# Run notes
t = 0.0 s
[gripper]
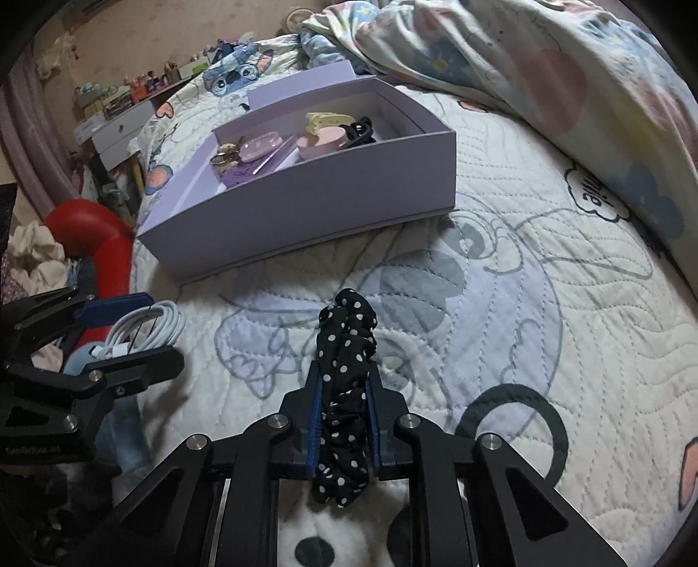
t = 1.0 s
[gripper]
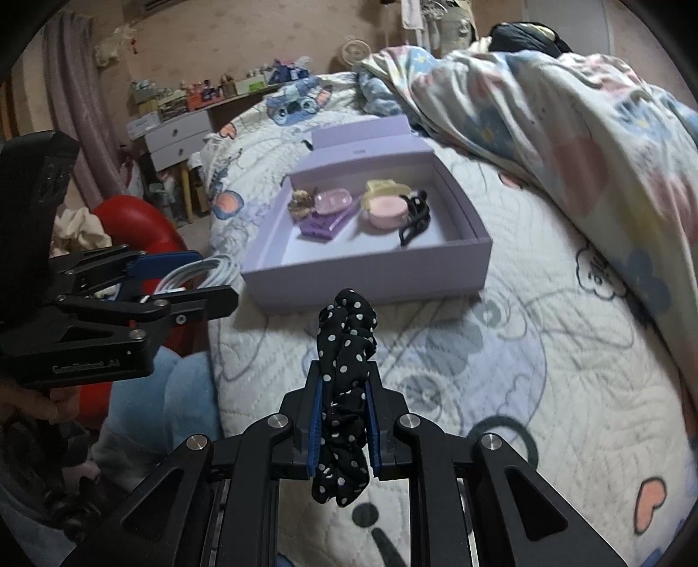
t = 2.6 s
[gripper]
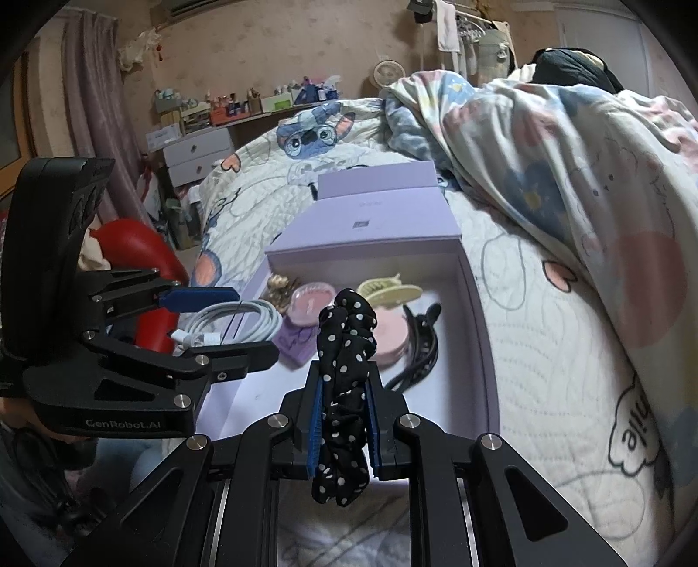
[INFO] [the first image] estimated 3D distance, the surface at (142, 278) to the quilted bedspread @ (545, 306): 31.9 cm
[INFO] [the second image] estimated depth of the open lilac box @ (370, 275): 22.3 cm
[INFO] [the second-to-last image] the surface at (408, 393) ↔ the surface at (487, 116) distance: 50.9 cm
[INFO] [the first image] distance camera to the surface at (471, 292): 14.4 cm
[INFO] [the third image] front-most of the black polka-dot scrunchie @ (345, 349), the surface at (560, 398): the black polka-dot scrunchie @ (345, 349)
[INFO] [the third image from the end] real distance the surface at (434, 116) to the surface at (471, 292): 11.5 cm
